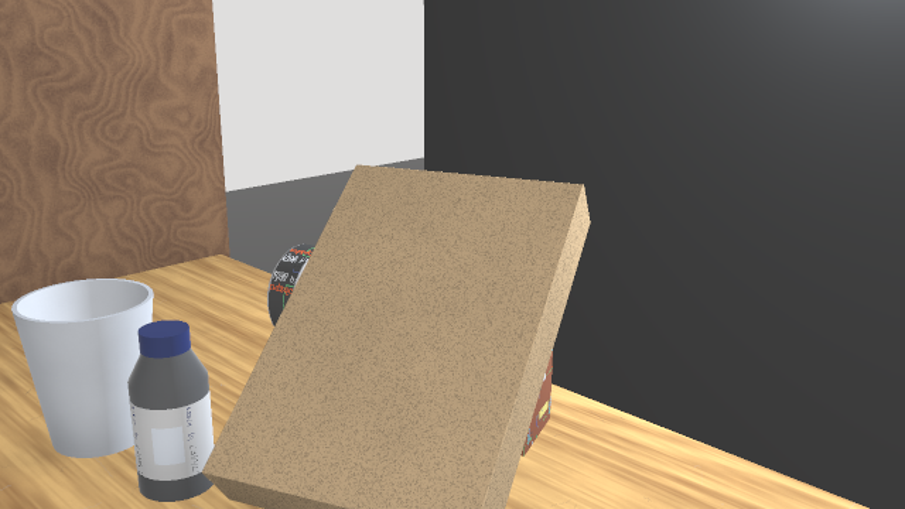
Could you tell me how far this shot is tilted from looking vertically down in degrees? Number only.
73
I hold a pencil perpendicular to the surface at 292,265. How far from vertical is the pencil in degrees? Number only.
37
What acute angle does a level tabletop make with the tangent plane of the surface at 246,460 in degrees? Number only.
37
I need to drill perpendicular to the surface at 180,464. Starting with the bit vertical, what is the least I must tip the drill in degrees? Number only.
90
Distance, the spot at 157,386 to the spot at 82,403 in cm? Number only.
9
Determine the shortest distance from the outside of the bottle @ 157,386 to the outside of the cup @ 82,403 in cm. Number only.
3
